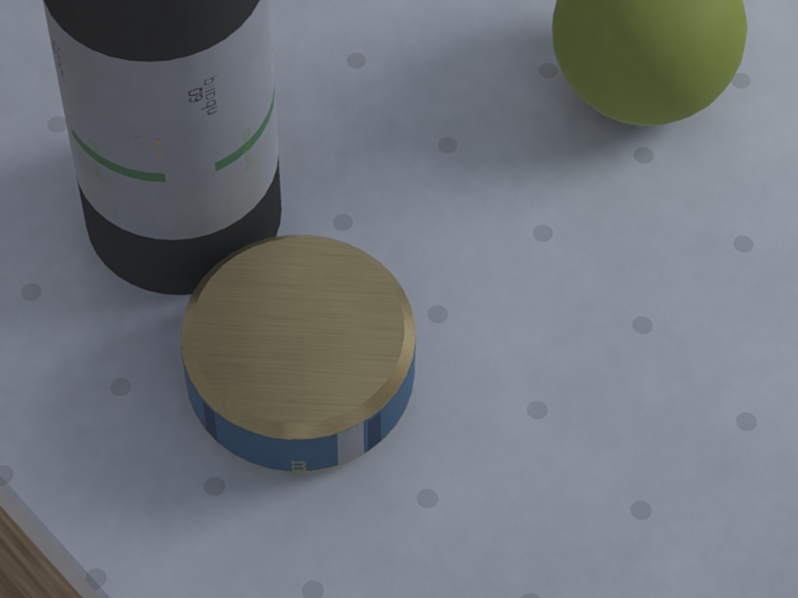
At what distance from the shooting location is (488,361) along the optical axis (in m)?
0.911

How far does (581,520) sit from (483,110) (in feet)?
0.598

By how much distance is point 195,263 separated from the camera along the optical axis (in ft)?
2.970

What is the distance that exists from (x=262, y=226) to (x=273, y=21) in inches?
4.49

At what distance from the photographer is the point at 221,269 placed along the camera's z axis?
88.9 cm

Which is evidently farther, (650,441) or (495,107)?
(495,107)

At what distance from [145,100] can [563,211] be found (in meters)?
0.201

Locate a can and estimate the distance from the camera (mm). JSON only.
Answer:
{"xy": [298, 353], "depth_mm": 872}

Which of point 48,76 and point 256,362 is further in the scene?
point 48,76

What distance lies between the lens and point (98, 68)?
805 mm

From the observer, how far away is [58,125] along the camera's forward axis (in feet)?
3.160

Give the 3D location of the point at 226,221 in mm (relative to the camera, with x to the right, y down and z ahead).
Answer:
(-63, -28, 889)

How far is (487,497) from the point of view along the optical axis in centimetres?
88.2

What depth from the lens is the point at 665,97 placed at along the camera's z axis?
923mm

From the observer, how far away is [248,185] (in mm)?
882

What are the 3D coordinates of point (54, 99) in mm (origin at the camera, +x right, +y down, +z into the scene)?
(-137, -80, 969)

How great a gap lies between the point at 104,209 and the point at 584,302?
0.185 metres

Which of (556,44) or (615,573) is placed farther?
(556,44)
